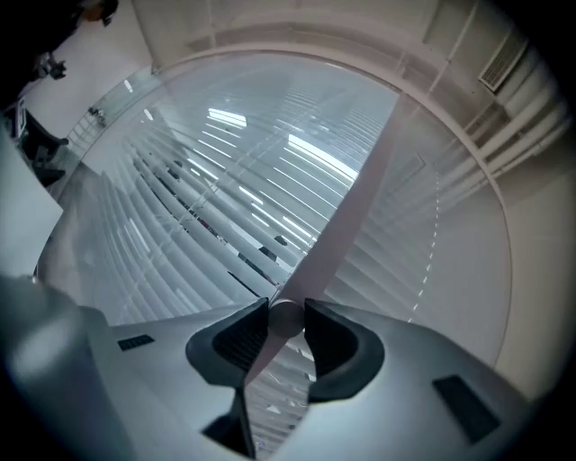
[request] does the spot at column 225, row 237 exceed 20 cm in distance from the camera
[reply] No.
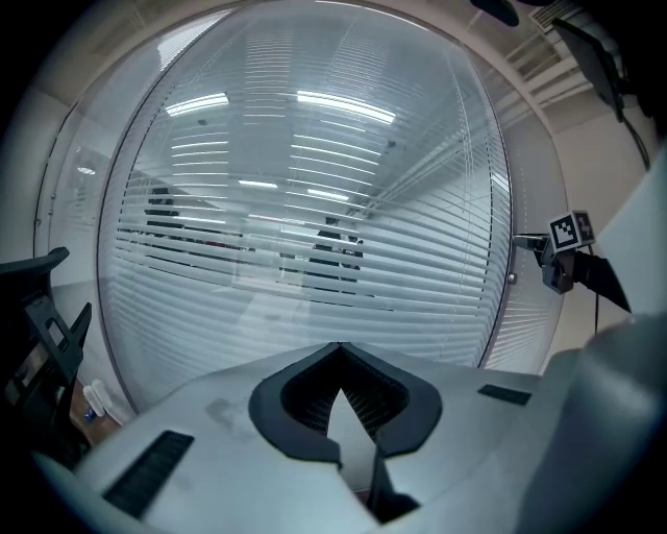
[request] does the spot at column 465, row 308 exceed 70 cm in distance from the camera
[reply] No.
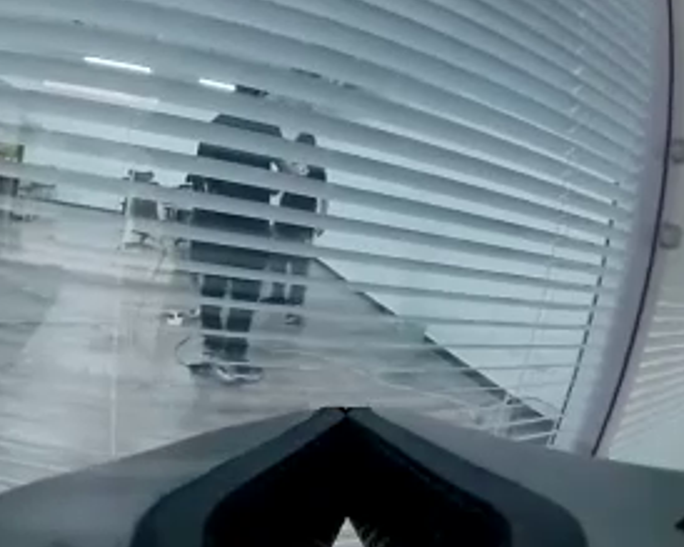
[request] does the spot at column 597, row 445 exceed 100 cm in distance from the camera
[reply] No.
